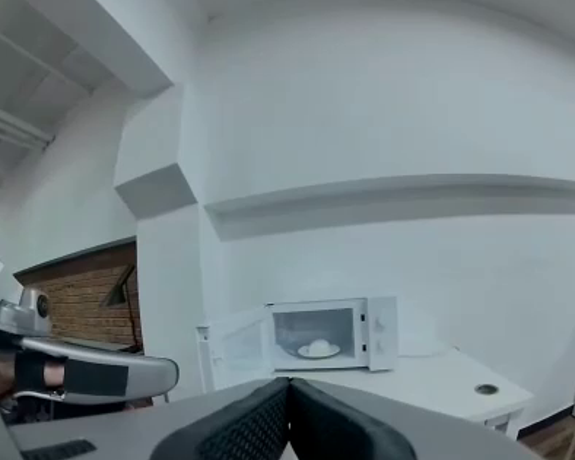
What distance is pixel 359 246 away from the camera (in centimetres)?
97.0

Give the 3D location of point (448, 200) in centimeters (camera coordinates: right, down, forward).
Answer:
(76.8, -16.4, 92.2)

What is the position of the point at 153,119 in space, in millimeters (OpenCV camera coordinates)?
(-652, -564, 972)

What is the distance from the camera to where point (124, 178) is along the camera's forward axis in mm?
930

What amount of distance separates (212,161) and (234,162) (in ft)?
0.40

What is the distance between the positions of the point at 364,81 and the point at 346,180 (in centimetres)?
56.1

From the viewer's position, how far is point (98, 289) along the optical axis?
4.160 ft

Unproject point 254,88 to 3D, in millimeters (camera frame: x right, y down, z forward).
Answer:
(-174, -751, 1092)

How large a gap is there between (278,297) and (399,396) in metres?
0.67

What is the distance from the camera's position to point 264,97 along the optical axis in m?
1.06

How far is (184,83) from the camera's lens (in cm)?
97.5

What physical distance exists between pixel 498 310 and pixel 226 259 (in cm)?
138.2

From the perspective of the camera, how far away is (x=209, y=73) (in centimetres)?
119.0

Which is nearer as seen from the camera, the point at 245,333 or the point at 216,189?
the point at 245,333

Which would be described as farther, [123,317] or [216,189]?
[123,317]

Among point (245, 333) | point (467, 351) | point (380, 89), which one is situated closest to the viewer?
point (245, 333)

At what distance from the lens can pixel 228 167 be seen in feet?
3.34

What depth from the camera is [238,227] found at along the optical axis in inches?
44.00

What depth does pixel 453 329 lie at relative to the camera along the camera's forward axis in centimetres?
79.0

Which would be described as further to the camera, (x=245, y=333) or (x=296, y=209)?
(x=296, y=209)

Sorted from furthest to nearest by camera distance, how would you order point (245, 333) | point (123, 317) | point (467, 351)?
point (123, 317) → point (467, 351) → point (245, 333)

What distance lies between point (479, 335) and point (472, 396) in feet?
2.01

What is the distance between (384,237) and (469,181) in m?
0.50
